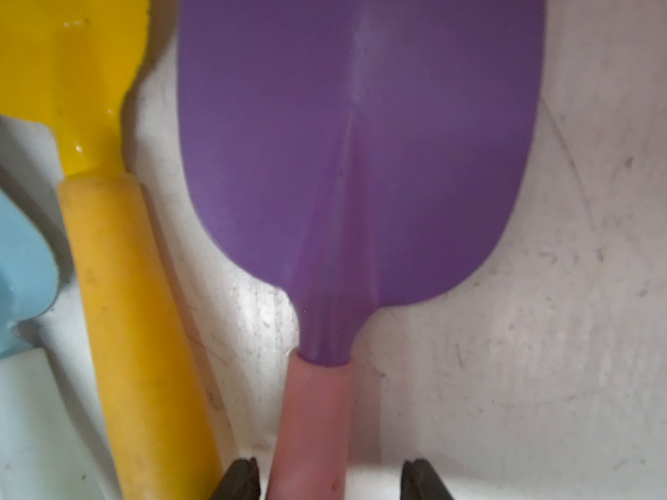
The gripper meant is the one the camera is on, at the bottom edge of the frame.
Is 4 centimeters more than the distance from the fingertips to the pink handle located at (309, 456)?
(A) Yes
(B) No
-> (A)
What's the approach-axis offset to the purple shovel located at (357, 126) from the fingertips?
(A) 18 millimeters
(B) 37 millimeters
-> (A)
